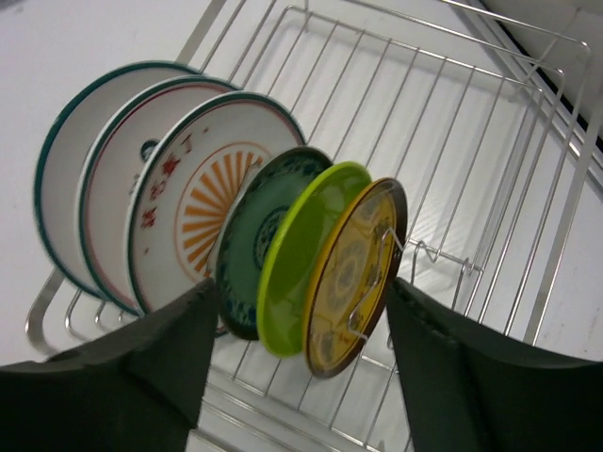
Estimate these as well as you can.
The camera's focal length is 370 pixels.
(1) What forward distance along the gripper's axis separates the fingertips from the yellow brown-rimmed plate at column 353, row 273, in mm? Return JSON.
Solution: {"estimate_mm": 67}
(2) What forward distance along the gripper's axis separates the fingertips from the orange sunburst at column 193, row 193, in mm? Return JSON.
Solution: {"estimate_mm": 91}
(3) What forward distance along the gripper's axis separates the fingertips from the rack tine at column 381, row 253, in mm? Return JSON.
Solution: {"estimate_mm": 89}
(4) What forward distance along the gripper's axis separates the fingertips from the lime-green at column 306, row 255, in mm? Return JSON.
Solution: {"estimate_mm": 60}
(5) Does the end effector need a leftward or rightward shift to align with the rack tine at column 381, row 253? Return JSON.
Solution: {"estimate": "right"}
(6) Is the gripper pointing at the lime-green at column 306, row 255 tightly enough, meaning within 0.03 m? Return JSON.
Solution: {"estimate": false}
